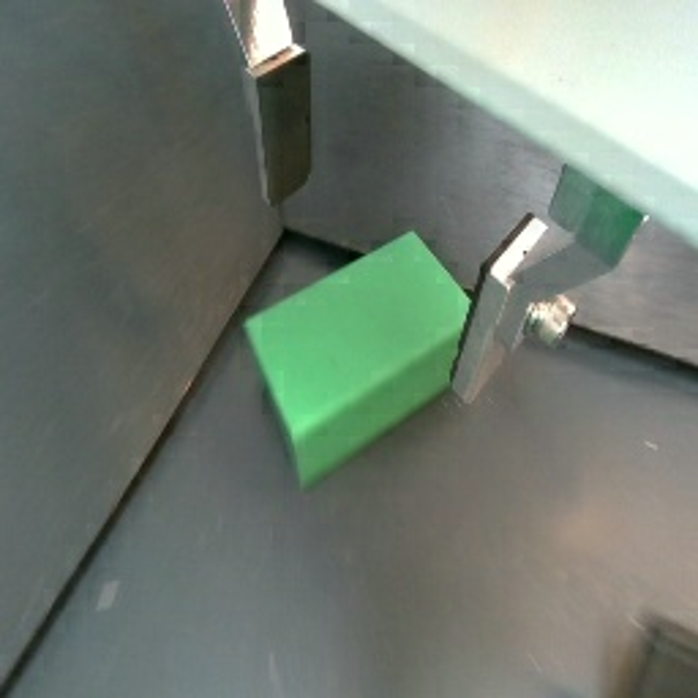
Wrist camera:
**Question:** How far is the spot at (516, 156) from where the picture was taken?
**Answer:** Approximately 238 millimeters

**Question:** Of the spot at (683, 244) and the spot at (208, 39), which has the smaller depth?
**Answer:** The spot at (683, 244)

**Question:** For this image, determine the depth of the spot at (612, 66).
**Answer:** Approximately 61 millimeters

**Question:** Quick one: depth of the spot at (383, 279)?
**Answer:** Approximately 218 millimeters

**Question:** For the log: distance between the spot at (208, 39) and the spot at (516, 156)?
**Answer:** Approximately 192 millimeters

